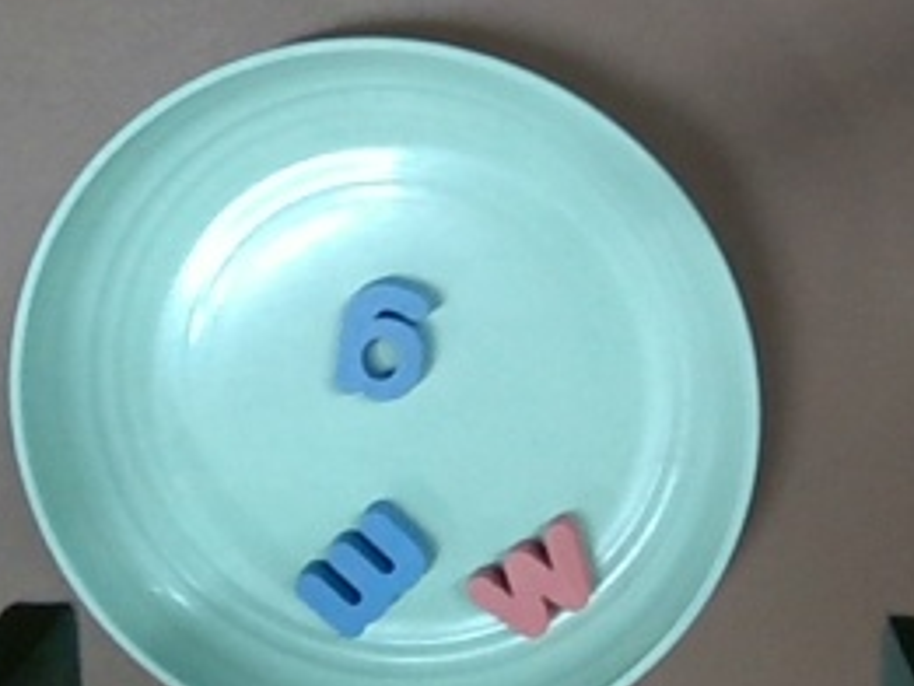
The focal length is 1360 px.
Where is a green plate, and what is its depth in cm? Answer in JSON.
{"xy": [197, 449], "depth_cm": 38.3}
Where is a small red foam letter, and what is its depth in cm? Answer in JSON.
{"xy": [541, 575], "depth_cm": 37.7}
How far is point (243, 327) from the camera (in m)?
0.38
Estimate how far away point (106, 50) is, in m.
0.37
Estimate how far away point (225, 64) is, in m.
0.34
